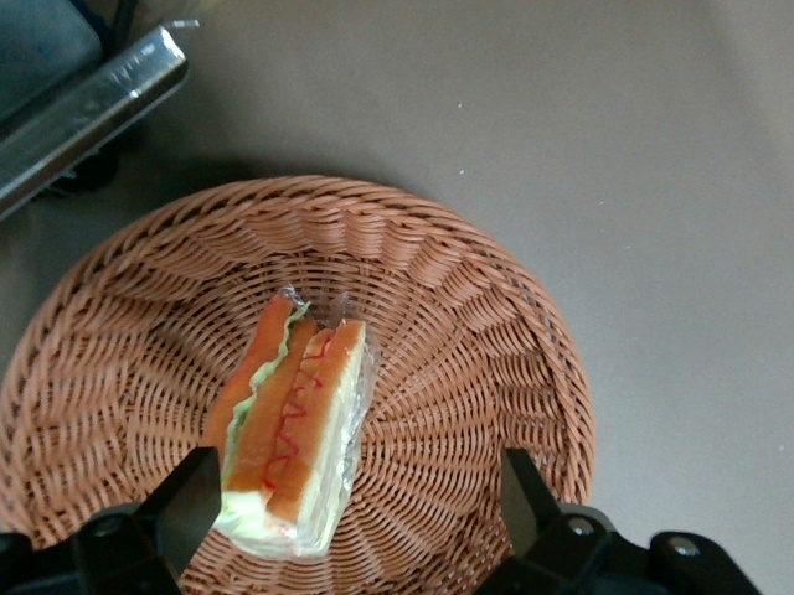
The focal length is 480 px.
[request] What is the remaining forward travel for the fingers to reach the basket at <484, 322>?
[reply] 11 centimeters.
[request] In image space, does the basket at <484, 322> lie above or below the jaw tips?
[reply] Above.
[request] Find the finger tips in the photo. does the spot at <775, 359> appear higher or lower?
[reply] Higher.
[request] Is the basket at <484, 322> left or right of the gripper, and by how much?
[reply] Right 6 centimeters.
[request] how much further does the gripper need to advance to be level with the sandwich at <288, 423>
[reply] 2 centimeters.
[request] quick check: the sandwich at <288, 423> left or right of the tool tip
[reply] Left.
